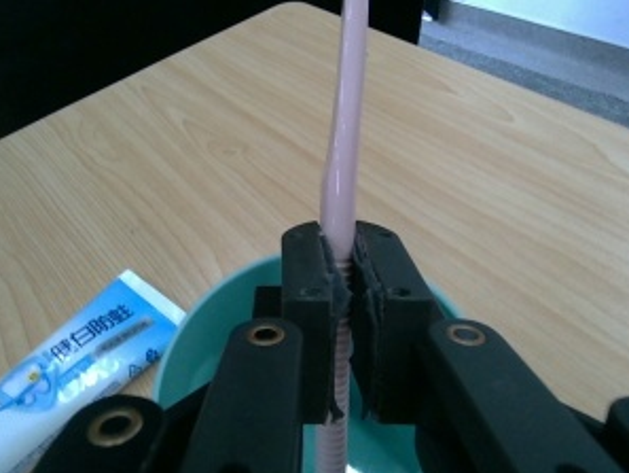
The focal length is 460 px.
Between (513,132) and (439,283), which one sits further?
(513,132)

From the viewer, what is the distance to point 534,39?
55.54 inches

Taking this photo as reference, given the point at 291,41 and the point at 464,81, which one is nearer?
the point at 464,81

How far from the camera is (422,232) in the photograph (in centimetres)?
27.4

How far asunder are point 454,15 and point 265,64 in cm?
136.7

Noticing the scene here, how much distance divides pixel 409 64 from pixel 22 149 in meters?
0.326

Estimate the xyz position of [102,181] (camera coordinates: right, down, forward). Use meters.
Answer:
(-0.153, -0.040, 0.326)

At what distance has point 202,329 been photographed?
13.7 centimetres

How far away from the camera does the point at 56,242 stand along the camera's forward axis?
0.956ft

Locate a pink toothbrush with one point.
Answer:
(342, 138)

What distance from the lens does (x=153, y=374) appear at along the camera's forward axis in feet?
0.746

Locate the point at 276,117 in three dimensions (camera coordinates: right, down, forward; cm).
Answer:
(-3.0, -9.2, 35.7)

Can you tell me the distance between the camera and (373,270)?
87 mm

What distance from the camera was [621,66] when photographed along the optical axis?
4.281 ft

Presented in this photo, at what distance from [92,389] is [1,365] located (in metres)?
0.071

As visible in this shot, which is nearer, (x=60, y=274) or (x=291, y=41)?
(x=60, y=274)

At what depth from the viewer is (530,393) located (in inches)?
2.35

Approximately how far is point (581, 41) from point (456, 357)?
1.577 m
